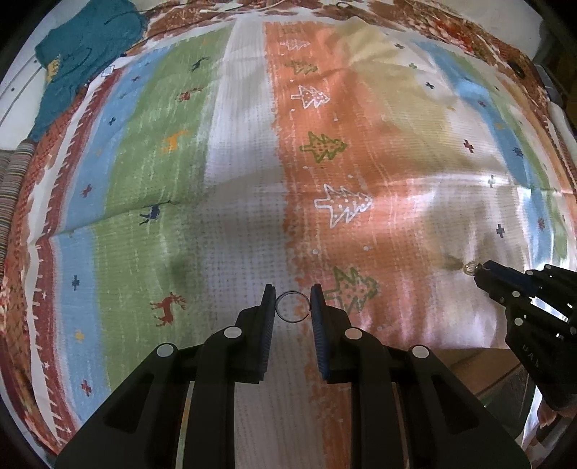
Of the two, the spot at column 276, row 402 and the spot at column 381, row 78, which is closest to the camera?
spot at column 276, row 402
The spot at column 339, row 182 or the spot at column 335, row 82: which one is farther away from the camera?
spot at column 335, row 82
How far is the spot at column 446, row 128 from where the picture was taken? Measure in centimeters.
19.4
